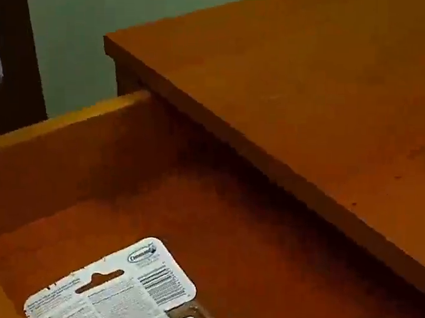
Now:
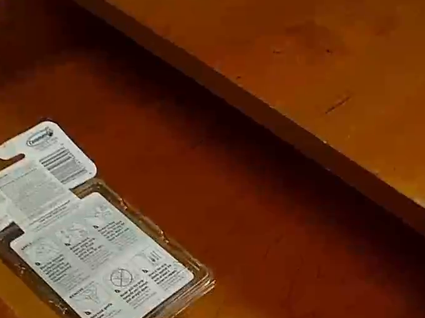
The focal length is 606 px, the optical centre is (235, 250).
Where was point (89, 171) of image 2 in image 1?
[187, 294]
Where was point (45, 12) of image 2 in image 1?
[167, 127]
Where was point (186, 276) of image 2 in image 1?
out of view
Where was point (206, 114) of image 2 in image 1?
[321, 237]
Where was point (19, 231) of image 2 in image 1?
out of view
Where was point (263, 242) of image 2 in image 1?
out of view
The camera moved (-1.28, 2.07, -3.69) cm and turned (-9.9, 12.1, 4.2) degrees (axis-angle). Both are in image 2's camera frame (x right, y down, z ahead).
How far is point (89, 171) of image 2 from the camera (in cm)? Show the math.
Same point in image 1: (187, 294)
Lens distortion: small
Without the rotation = (187, 294) rotated by (9.9, -12.1, -4.2) degrees = (53, 197)
Disparity in x = 53 - 89 = -36 px
Pixels from centre = 53 - 235 = -182 px
Depth = (focal length · move right - pixels from centre · move ahead) / disparity = (606 · (-1.28) - (-182) · (-3.69)) / (-36) = (-775.68 - 671.58) / (-36) = -1447.26 / (-36) = 40.2 cm
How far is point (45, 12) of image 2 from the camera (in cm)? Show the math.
Same point in image 1: (167, 127)
Lens distortion: too large to triangulate
Depth ≈ 48.9 cm
